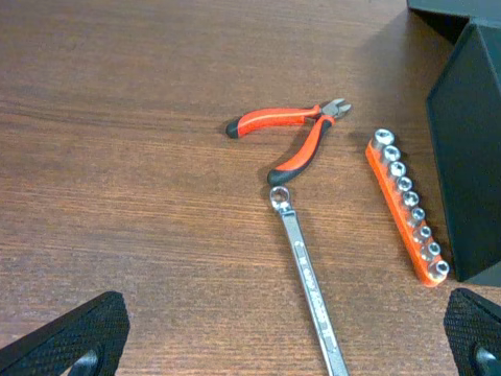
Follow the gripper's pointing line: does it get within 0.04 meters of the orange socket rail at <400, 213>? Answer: no
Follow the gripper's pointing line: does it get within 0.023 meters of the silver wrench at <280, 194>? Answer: no
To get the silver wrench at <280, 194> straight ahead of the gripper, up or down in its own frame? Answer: down
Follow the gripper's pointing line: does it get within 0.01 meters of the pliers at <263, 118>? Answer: no
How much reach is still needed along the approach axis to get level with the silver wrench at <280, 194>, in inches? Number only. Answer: 6.0
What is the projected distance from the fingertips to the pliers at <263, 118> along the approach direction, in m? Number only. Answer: 0.205
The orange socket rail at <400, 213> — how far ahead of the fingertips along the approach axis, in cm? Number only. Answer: 13.9
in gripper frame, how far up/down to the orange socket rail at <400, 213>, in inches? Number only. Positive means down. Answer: 2.0
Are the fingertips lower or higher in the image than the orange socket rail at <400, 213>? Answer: lower
